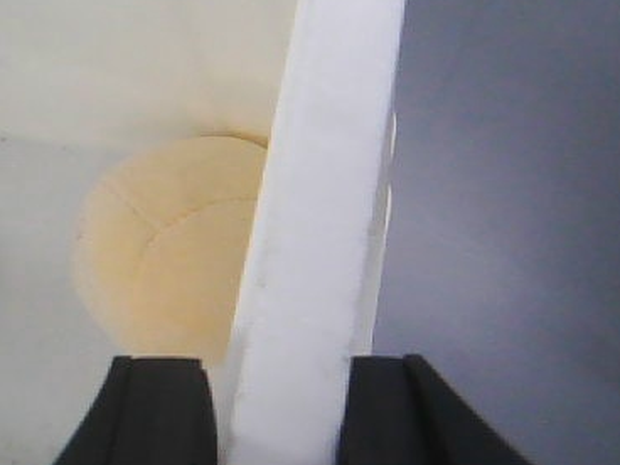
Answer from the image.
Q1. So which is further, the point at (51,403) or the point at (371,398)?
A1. point at (51,403)

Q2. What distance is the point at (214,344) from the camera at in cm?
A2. 30.7

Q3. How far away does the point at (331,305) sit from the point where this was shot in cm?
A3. 11.4

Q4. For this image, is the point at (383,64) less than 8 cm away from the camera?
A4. No

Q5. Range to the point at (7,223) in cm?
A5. 34.6

